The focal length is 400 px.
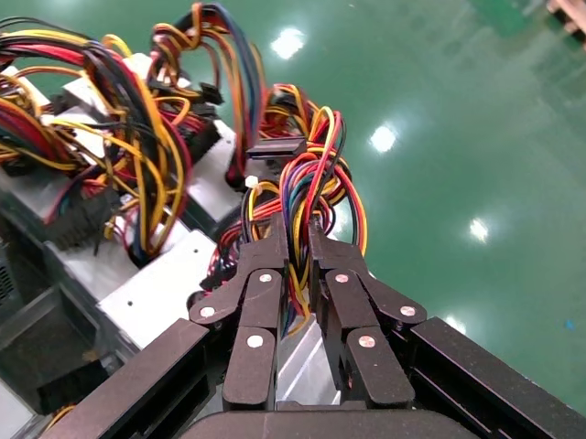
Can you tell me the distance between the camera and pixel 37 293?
0.324 metres

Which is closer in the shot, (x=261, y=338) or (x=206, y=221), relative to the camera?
(x=261, y=338)

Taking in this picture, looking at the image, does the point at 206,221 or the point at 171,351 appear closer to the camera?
the point at 171,351

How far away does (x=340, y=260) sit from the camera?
127mm

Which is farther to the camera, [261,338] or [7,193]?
[7,193]

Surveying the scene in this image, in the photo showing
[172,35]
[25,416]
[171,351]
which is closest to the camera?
[171,351]

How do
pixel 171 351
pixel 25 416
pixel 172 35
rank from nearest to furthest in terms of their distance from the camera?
pixel 171 351 < pixel 25 416 < pixel 172 35

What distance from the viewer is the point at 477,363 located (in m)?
0.086

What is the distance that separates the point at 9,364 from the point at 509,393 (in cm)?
34.1

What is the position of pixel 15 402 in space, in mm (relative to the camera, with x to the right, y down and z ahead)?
(-147, 97, 199)

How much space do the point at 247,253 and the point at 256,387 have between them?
0.057 metres

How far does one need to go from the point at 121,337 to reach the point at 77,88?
19.8cm

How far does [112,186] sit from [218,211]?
0.289 ft

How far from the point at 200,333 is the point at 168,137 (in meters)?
0.170

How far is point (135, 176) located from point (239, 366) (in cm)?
22.5

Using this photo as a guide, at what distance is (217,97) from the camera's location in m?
0.338

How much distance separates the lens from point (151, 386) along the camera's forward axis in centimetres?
7.6

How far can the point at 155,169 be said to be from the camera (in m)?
0.232

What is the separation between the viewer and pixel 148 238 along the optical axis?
254 millimetres

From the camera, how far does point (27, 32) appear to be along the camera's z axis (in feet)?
0.891

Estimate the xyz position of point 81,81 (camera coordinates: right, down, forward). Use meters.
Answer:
(-0.169, -0.110, 0.309)

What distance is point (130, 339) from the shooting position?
0.233 meters

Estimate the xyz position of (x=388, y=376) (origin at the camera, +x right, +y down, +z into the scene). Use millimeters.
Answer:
(19, 31, 80)
